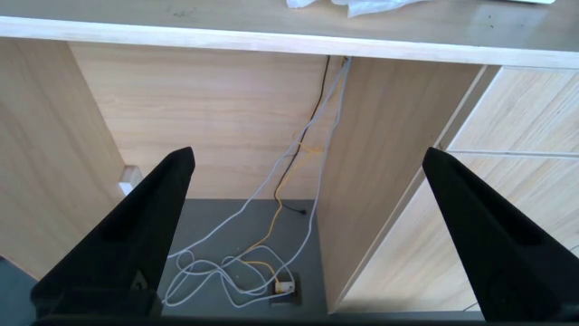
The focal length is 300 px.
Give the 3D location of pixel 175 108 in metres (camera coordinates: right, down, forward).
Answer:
(-0.373, -0.192, 0.971)

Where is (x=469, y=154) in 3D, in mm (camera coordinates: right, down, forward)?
(234, -18, 404)

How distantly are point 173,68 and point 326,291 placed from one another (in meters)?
0.896

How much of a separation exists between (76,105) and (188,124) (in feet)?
1.022

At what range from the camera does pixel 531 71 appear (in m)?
0.308

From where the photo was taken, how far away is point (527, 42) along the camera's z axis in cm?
30.3

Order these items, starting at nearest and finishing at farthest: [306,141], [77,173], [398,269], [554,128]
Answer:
[554,128] → [398,269] → [77,173] → [306,141]

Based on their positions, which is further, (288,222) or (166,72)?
(288,222)

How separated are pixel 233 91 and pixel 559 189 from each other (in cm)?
79.1

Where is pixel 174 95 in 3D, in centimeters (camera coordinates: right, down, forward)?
(-36.2, -22.3, 93.5)

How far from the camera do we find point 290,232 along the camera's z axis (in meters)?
1.258

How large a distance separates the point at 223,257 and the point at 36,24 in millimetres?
1039

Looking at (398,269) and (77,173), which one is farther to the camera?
(77,173)

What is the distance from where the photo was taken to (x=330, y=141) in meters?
1.070

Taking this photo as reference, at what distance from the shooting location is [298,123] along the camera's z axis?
1.027 m

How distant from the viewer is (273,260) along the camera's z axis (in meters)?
1.182

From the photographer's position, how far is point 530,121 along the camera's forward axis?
1.182ft

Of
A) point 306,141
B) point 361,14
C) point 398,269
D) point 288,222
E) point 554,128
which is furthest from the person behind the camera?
point 288,222

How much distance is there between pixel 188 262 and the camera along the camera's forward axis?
3.808ft

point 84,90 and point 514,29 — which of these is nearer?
point 514,29

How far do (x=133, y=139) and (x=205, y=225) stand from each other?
0.440 m

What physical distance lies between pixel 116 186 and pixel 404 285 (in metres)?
0.988

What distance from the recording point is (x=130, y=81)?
895mm
